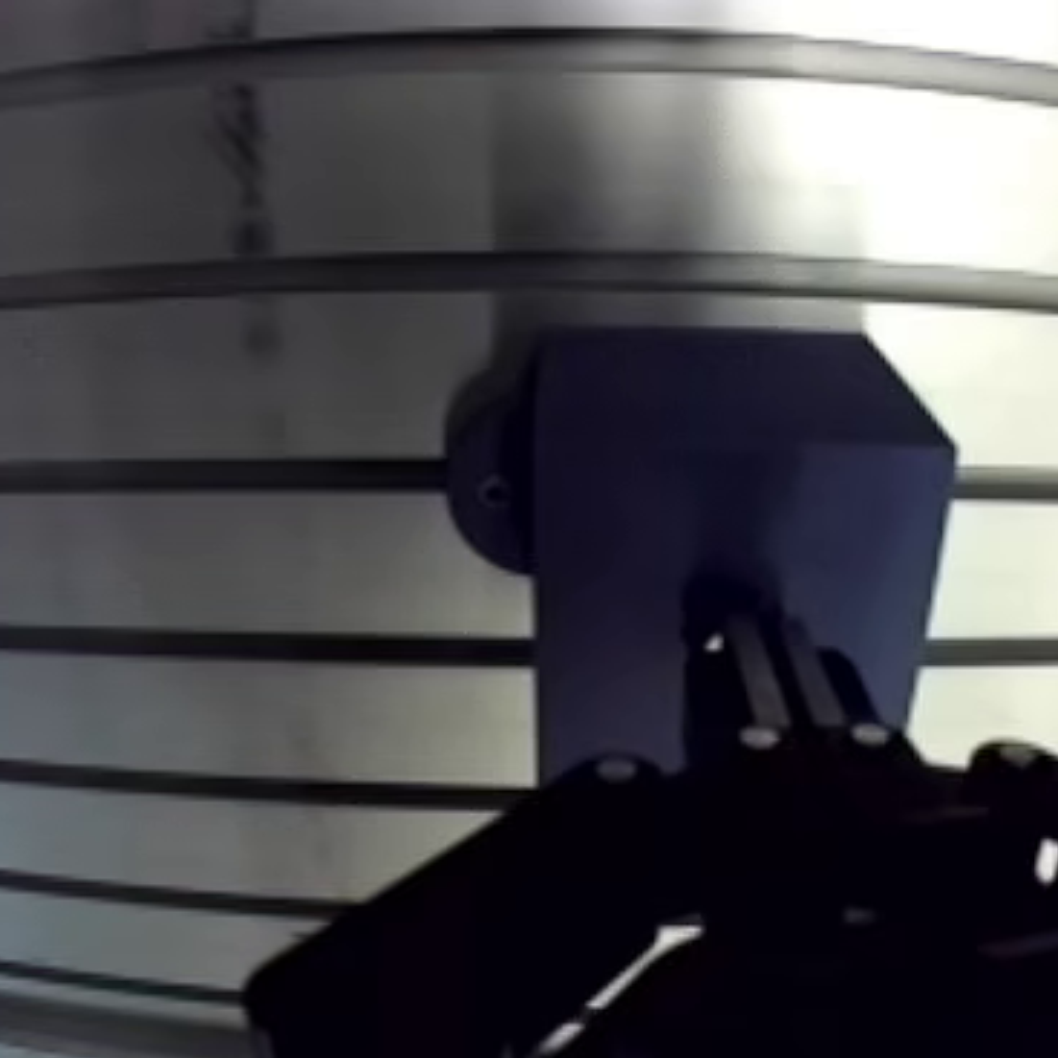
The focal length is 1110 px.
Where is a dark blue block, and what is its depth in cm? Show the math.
Position in the image: (745, 456)
Endpoints: (535, 555), (938, 544)
Apparent span = sqrt((938 - 535)**2 + (555 - 544)**2) = 403 px
Real span ~ 7.3 cm
Depth = focal length * real span / apparent span = 1110 * 7.3 / 403 = 20.1 cm
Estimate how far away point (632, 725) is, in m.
0.21
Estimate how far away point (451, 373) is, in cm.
25.2
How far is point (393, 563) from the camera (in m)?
0.28
